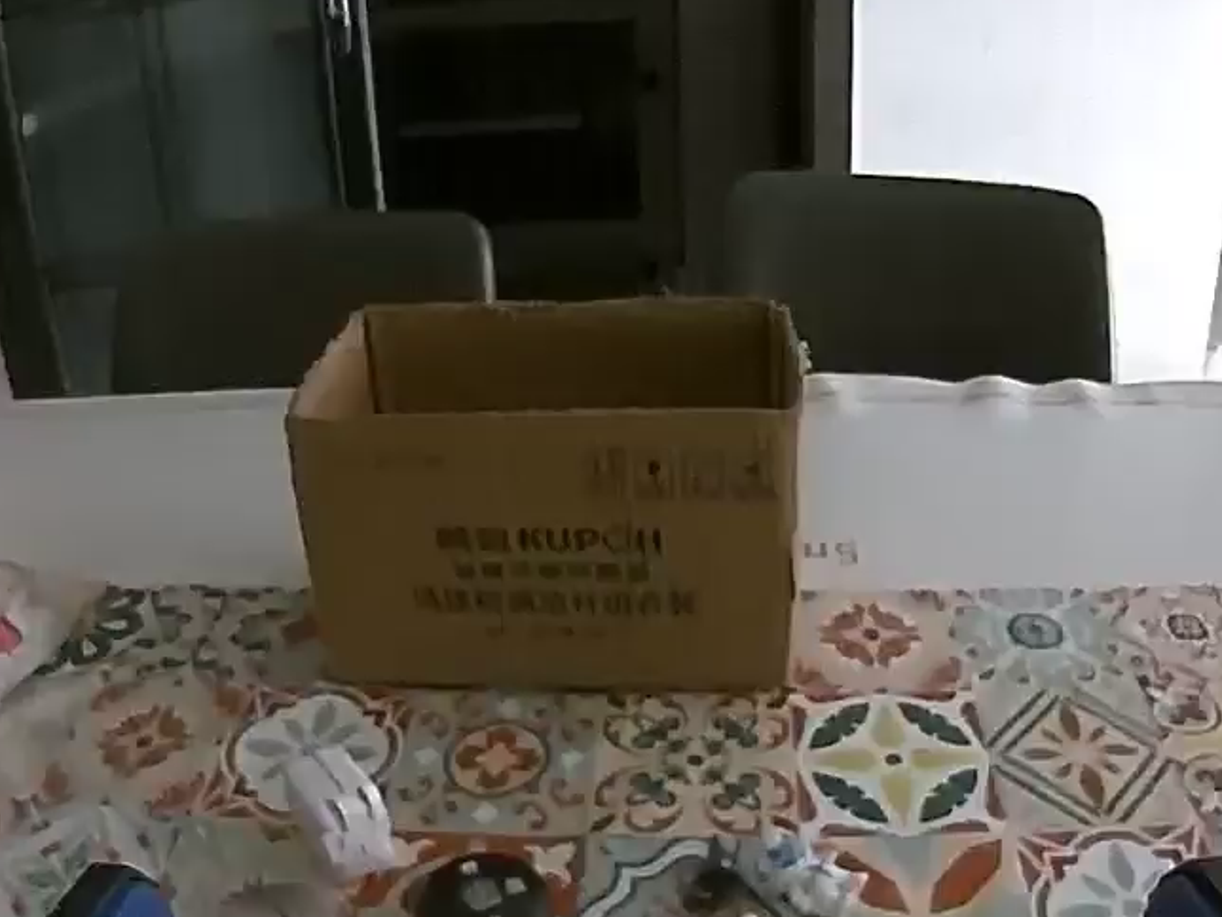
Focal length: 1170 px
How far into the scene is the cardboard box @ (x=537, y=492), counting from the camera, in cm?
52.5 centimetres
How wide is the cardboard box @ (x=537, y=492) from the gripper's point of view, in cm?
23.2 centimetres
